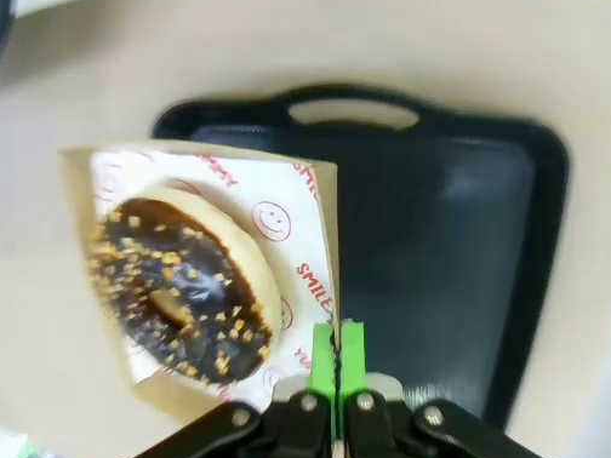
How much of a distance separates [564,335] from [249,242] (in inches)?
11.19

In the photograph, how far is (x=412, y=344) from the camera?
0.33 metres

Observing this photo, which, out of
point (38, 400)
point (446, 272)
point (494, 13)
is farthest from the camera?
point (38, 400)

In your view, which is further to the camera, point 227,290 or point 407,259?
point 407,259

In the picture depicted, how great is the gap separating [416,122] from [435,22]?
0.230 ft

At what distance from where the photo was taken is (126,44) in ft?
1.02

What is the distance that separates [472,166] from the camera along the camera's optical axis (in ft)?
0.91

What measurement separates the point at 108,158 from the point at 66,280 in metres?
0.30

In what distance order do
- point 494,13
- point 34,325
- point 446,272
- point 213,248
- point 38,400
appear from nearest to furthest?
point 213,248, point 494,13, point 446,272, point 34,325, point 38,400

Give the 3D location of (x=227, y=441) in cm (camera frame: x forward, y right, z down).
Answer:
(9.0, -1.8, 4.8)

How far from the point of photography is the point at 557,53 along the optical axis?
0.24m

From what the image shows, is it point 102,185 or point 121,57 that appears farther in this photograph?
point 121,57

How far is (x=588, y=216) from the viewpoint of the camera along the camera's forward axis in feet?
0.89

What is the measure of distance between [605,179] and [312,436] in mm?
282

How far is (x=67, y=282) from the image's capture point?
0.40 metres

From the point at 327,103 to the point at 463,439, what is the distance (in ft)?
0.78

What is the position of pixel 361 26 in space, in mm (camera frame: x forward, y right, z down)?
(271, 36, -136)

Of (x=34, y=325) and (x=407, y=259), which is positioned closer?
(x=407, y=259)

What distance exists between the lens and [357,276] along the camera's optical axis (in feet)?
1.05

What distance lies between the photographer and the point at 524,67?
253 millimetres

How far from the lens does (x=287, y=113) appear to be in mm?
282

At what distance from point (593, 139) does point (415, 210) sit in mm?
139

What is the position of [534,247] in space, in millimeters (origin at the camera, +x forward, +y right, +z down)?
(278, 159, 13)
